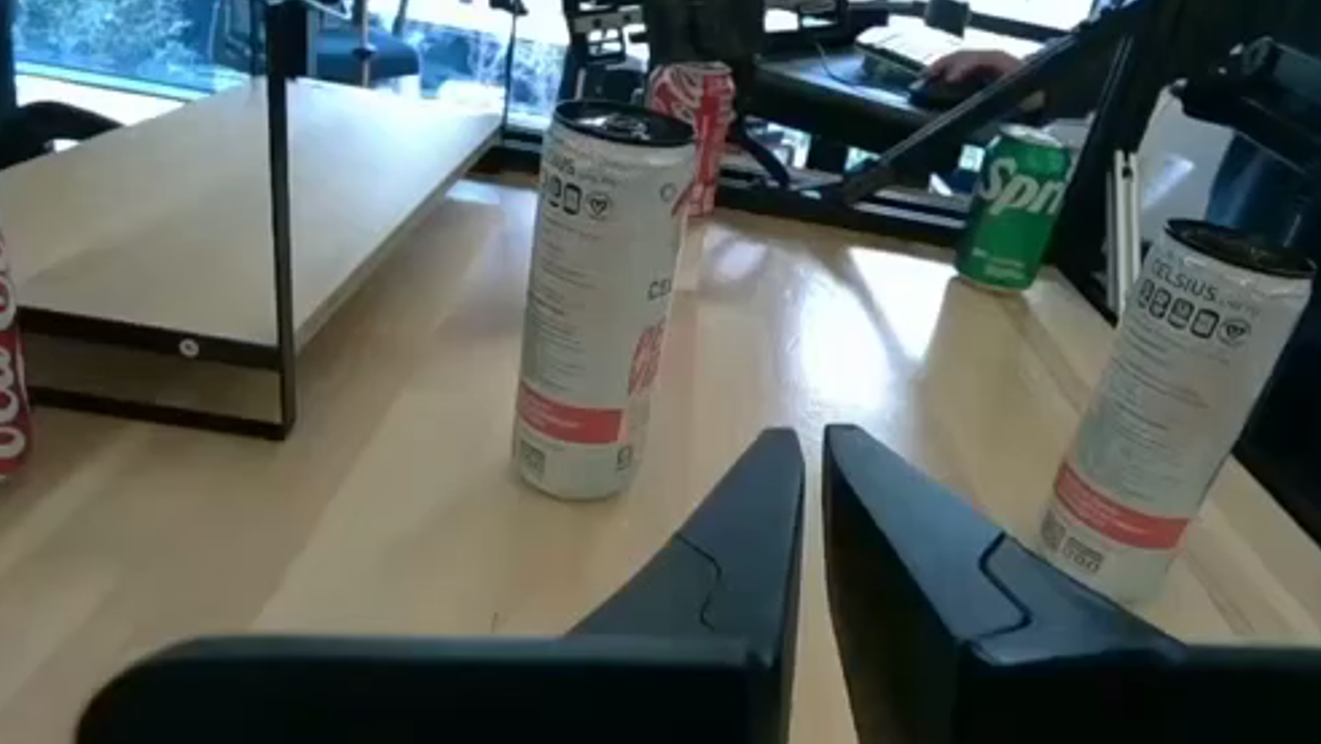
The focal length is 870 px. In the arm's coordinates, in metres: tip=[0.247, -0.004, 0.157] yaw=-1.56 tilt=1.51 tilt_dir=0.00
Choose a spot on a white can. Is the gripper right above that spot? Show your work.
White can: at (1225, 286)
Where the gripper would land: below the picture
Offset right in the picture ≈ 0.179 m
Offset up in the picture ≈ 0.197 m
Picture right, in the arm's axes = (cos(yaw), sin(yaw)) = (cos(-1.56), sin(-1.56)) = (0.011, -1.000)
Picture up, in the arm's axes = (-sin(yaw), cos(yaw)) = (1.000, 0.011)
Move = offset right · picture right + offset up · picture up = 0.179 · (0.011, -1.000) + 0.197 · (1.000, 0.011) = (0.199, -0.177) m
New position = tip + move = (0.247, -0.004) + (0.199, -0.177) = (0.446, -0.181) m
Length of the move = √(0.199² + (-0.177)²) = 0.266 m
Lined up (within 0.02 m)? 0.266 ≥ 0.02, so no
